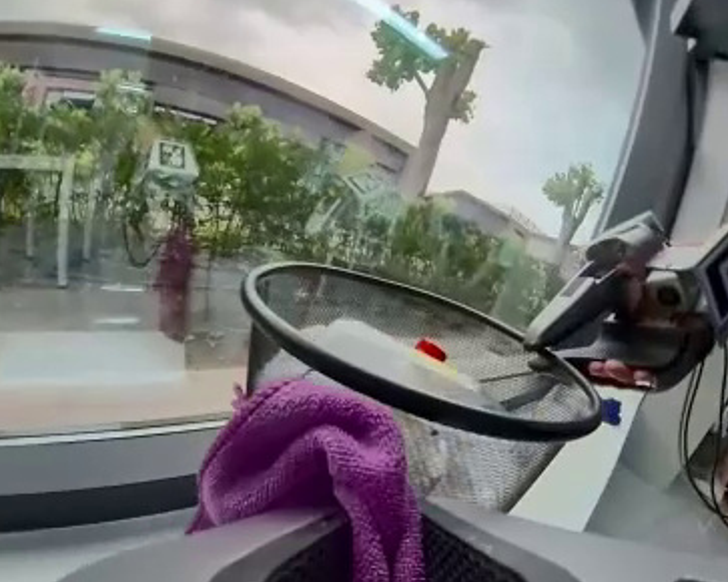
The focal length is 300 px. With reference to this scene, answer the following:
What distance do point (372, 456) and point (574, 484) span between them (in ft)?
2.020

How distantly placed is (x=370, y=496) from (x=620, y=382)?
213 mm

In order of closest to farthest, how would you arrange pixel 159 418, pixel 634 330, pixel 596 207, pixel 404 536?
pixel 404 536
pixel 634 330
pixel 159 418
pixel 596 207

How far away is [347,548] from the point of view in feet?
0.214

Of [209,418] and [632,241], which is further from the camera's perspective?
[209,418]

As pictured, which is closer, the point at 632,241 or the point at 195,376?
the point at 632,241

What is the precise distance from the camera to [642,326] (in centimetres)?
18.4

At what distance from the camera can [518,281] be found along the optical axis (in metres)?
0.650

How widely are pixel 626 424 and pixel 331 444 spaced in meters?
1.220

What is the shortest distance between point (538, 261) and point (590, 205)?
0.287 metres

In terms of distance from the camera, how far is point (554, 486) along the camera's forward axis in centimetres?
40.7

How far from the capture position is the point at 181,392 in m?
0.311

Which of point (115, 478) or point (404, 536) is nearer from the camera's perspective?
point (404, 536)

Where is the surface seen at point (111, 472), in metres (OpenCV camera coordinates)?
(-0.235, 0.152, 0.199)

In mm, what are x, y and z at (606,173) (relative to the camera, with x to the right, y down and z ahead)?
(700, -380, 742)

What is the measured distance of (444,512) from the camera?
0.227 feet

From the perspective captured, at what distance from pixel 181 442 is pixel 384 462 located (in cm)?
29.4

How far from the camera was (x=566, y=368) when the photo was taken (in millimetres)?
189

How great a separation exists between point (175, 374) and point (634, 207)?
1.253m

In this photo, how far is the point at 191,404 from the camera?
1.013 ft

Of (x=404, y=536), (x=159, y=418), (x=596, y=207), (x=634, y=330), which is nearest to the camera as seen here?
(x=404, y=536)

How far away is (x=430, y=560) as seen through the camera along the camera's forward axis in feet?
0.206

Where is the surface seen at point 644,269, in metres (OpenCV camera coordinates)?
(0.217, -0.027, 0.186)
